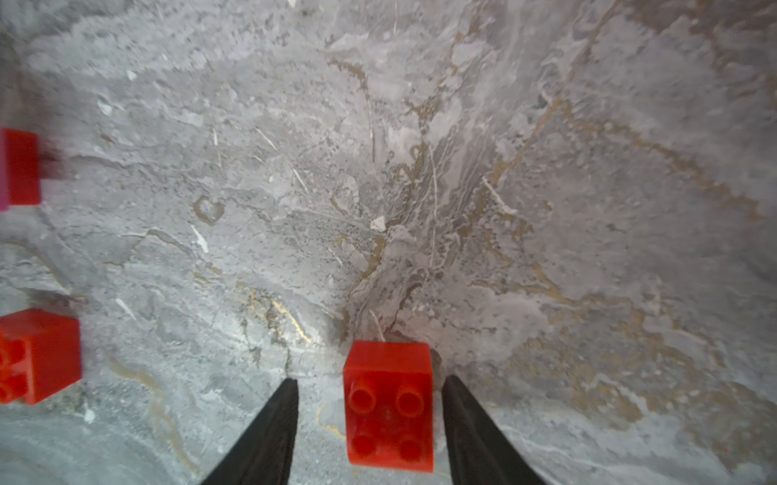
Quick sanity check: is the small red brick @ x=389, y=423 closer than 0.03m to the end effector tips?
Yes
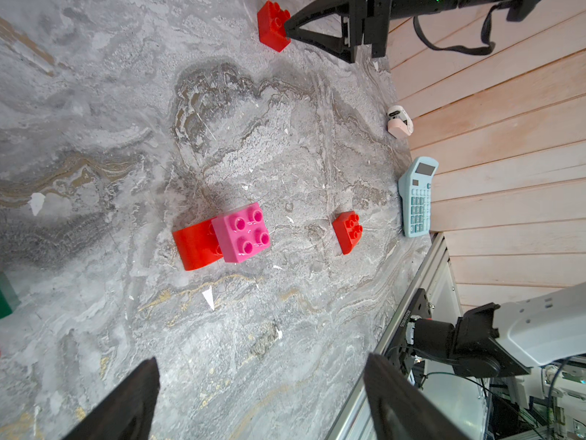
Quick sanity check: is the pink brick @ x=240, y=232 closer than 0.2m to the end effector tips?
Yes
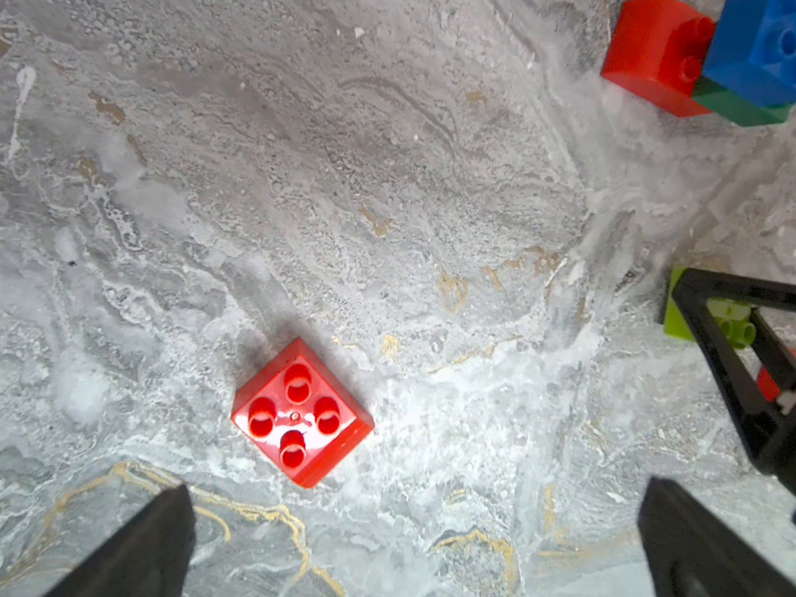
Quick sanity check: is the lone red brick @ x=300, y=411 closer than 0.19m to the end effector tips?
Yes
